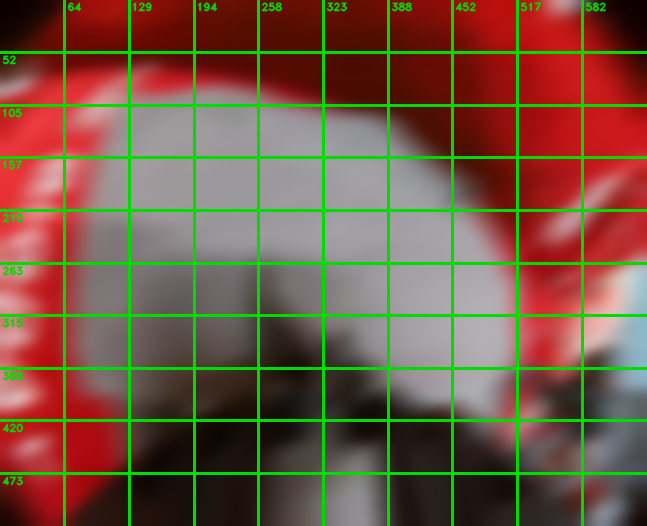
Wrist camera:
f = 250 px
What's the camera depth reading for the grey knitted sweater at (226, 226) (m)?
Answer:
0.133 meters
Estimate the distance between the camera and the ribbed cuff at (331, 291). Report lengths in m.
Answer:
0.155 meters
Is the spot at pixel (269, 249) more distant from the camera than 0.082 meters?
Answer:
yes
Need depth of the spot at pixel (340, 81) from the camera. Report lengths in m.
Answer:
0.170 meters
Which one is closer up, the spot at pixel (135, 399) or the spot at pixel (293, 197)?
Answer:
the spot at pixel (135, 399)
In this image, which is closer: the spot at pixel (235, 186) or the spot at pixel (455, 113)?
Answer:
the spot at pixel (235, 186)
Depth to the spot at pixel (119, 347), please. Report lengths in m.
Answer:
0.094 meters
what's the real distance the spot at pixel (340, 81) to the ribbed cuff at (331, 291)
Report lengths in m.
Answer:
0.181 meters
